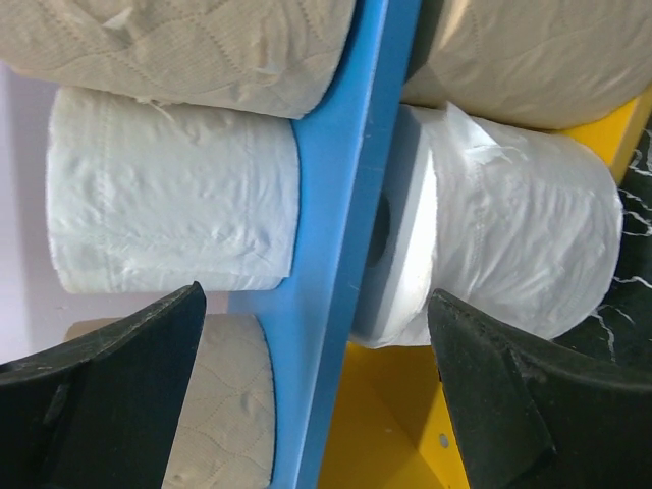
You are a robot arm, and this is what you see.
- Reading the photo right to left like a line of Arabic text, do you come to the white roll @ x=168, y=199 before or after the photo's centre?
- After
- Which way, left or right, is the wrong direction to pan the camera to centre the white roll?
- Right
